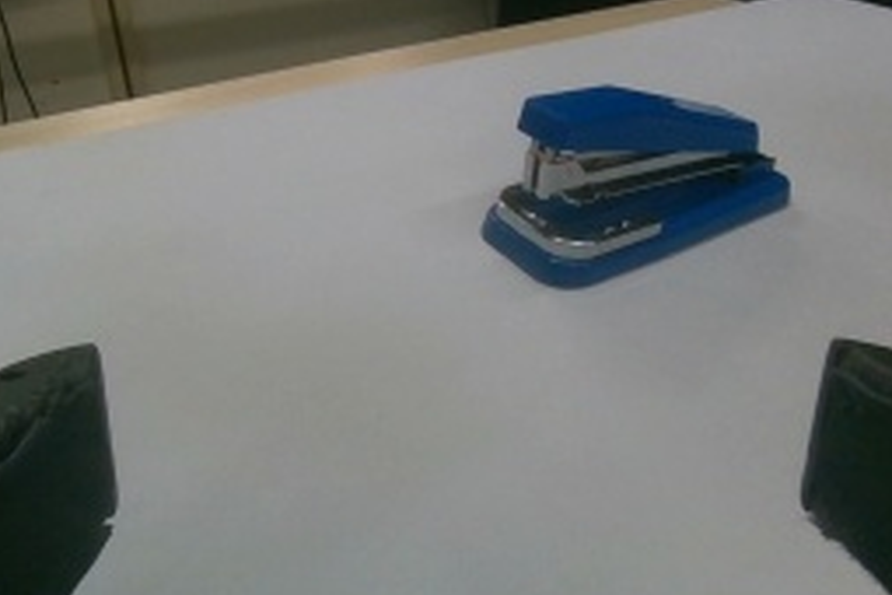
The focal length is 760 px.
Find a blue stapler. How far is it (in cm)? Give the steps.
Location: (652, 176)
Opposite edges: (486, 222), (742, 119)
Apparent size = √((742 − 486)² + (222 − 119)²) = 276 px
True size ≈ 11.3 cm
Depth = focal length × true size / apparent size = 760 × 11.3 / 276 = 31.1 cm
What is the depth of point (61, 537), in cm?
7.6
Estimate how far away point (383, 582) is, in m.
0.18
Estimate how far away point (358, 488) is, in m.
0.20
